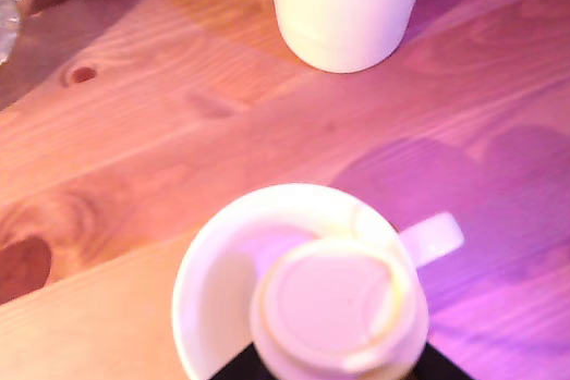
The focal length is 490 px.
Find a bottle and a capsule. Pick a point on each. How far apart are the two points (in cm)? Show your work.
Bottle: pixel (344, 10), depth ~ 20.4 cm
Capsule: pixel (338, 317), depth ~ 9.1 cm
Gap across the image ~ 10.5 cm
Depth gap = 20.4 - 9.1 = 11.3 cm
Straight-line distance = sqrt(gap across the image**2 + depth gap**2) = sqrt(10.5**2 + 11.3**2) = 15.4 cm
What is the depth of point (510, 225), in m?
0.243
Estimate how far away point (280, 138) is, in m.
0.251
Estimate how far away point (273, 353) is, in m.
0.090
